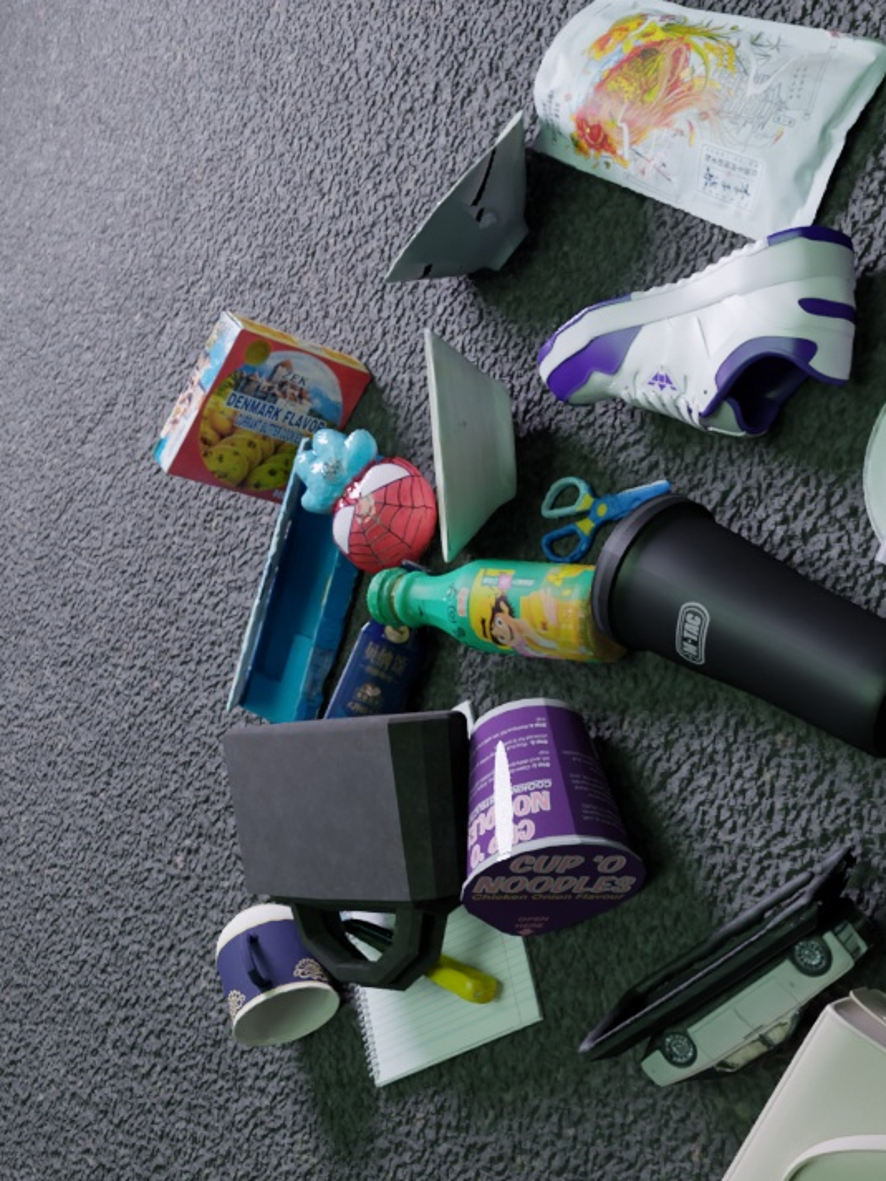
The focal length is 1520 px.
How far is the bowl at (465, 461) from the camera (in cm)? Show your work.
Edges: (430, 329), (449, 562)
Real size across the view ≈ 17.6 cm
Apparent size = √((449 − 430)² + (562 − 329)²) = 234 px
Distance from the camera = focal length × real size ÷ apparent size = 1520 × 17.6 ÷ 234 = 114.3 cm
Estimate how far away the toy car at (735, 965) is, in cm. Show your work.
Edges: (577, 1051), (855, 863)
Real size across the view ≈ 20.1 cm
Apparent size = √((855 − 577)² + (1051 − 863)²) = 336 px
Distance from the camera = focal length × real size ÷ apparent size = 1520 × 20.1 ÷ 336 = 90.9 cm
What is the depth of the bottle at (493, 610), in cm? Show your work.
Edges: (364, 600), (594, 614)
Real size across the view ≈ 16.7 cm
Apparent size = √((594 − 364)² + (614 − 600)²) = 230 px
Distance from the camera = focal length × real size ÷ apparent size = 1520 × 16.7 ÷ 230 = 110.4 cm
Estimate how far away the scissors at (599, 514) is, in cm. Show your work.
Edges: (549, 488), (671, 491)
Real size across the view ≈ 8.8 cm
Apparent size = √((671 − 549)² + (491 − 488)²) = 122 px
Distance from the camera = focal length × real size ÷ apparent size = 1520 × 8.8 ÷ 122 = 109.6 cm
